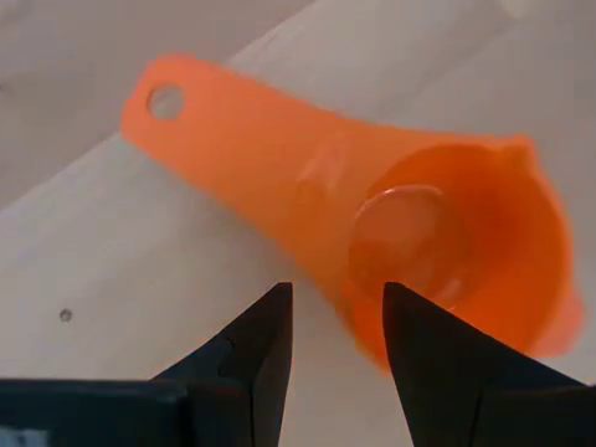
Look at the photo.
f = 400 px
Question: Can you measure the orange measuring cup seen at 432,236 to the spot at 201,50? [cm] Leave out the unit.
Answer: 10.0

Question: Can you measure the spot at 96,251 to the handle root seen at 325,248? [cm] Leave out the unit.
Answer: 7.8

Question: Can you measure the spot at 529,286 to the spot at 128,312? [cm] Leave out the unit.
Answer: 12.7

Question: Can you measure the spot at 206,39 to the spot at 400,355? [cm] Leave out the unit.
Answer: 11.5

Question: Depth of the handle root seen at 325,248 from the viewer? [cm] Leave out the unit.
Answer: 10.4

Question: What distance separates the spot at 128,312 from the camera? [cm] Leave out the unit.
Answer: 13.3

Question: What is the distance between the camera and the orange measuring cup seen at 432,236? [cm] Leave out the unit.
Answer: 13.5

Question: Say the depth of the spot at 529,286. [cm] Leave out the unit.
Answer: 11.9

